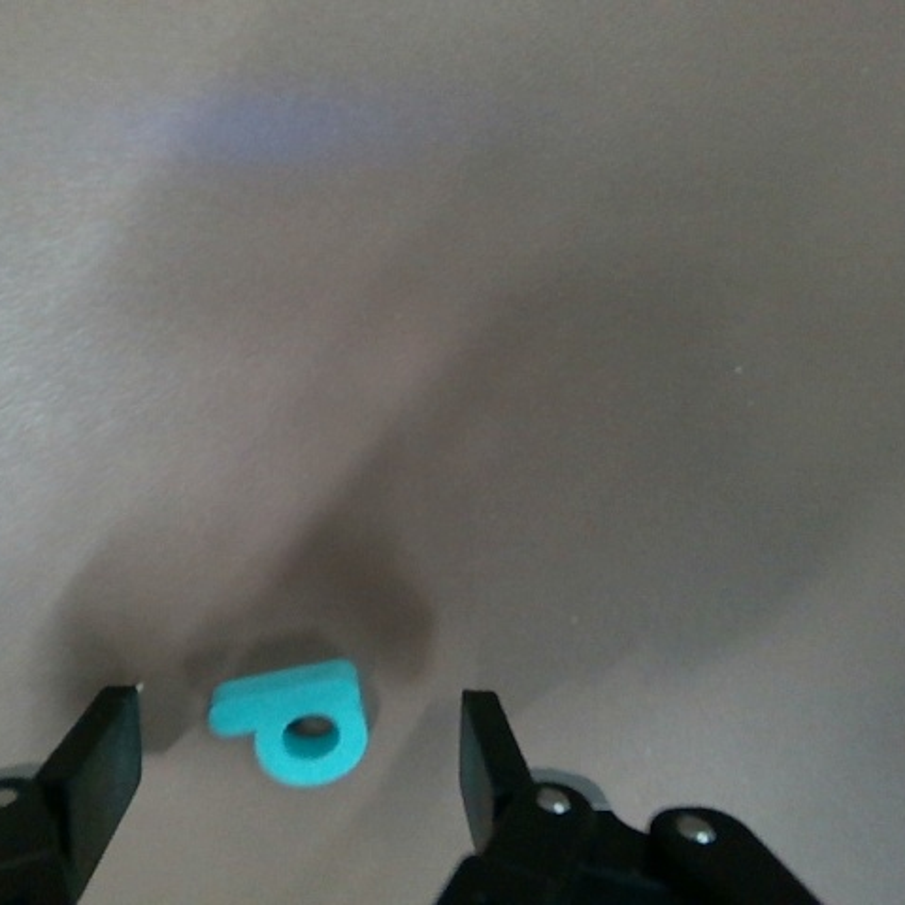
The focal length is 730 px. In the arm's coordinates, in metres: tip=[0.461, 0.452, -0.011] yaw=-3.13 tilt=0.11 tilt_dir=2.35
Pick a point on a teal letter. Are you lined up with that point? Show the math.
Teal letter: at (293, 723)
Spot straight below the gripper: (305, 721)
Error right in the image ≈ -0.002 m
Error up in the image ≈ 0.004 m
Image right, in the arm's axes = (cos(yaw), sin(yaw)) = (cos(-3.13), sin(-3.13)) = (-1.000, -0.012)
Image up, in the arm's axes = (-sin(yaw), cos(yaw)) = (0.012, -1.000)
Move = error right × image right + error up × image up = -0.002 × (-1.000, -0.012) + 0.004 × (0.012, -1.000) = (0.002, -0.004) m
Goal = tip + move = (0.461, 0.452) + (0.002, -0.004) = (0.463, 0.448) m
Length of the move = √(0.002² + (-0.004)²) = 0.004 m
Lined up (within 0.02 m)? 0.004 < 0.02, so yes
